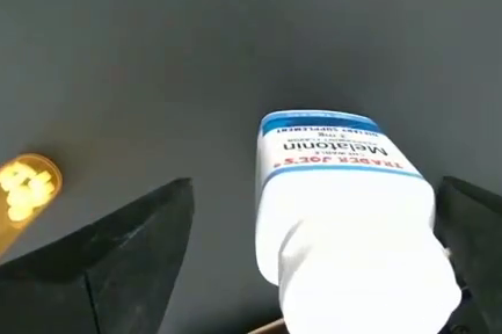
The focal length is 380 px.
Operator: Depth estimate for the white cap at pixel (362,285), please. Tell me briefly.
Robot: That's 3.2 in.
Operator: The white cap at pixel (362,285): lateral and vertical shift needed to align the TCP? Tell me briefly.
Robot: Adjust 0.3 in to the right and 0.2 in down.
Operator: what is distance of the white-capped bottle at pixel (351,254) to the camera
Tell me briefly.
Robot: Close to 3.3 in.
